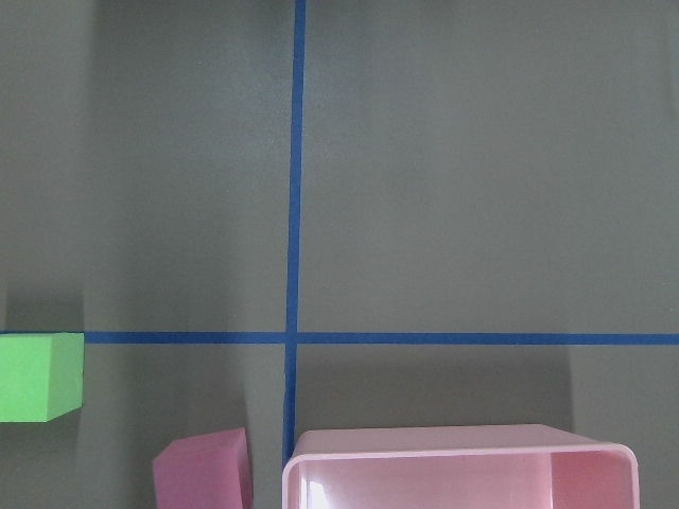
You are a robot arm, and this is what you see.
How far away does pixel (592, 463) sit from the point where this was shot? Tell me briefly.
It's 15.0 inches away.

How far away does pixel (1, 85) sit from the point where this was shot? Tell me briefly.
It's 16.8 inches away.

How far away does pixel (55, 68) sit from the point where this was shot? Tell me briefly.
It's 17.1 inches away.

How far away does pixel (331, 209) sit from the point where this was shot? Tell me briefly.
It's 17.4 inches away.

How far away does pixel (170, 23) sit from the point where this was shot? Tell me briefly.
It's 17.6 inches away.

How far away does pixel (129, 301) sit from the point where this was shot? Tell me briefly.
It's 16.5 inches away.

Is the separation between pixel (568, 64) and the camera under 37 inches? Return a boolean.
True

